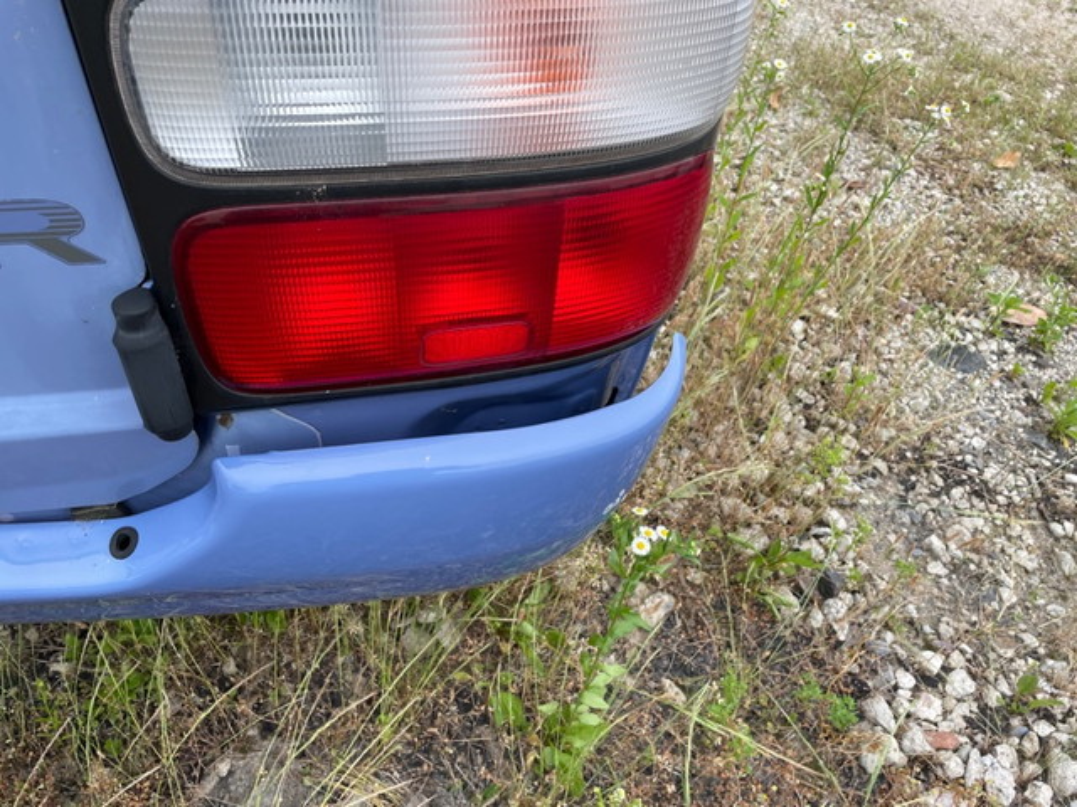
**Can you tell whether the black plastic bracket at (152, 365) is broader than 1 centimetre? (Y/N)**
Y

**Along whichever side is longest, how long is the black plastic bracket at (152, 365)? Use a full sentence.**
Along its longest axis, the black plastic bracket at (152, 365) measures 8.0 centimetres.

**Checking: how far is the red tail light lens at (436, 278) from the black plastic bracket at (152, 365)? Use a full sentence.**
The distance from the red tail light lens at (436, 278) to the black plastic bracket at (152, 365) is 15.2 centimetres.

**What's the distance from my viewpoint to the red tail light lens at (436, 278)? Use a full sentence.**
The red tail light lens at (436, 278) has a depth from the camera of 60.7 centimetres.

